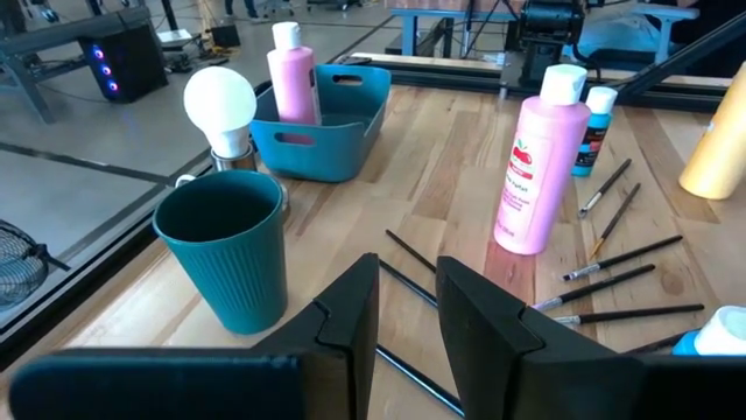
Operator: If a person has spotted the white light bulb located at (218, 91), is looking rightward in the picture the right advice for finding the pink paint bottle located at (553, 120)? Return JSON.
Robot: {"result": "yes"}
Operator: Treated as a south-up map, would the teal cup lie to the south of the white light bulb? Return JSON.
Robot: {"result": "no"}
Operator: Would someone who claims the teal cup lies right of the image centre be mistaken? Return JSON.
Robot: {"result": "yes"}
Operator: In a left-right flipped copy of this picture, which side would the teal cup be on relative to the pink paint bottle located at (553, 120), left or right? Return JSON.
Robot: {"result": "right"}
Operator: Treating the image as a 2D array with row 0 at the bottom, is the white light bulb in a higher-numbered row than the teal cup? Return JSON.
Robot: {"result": "yes"}
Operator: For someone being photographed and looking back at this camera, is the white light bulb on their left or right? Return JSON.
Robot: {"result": "right"}
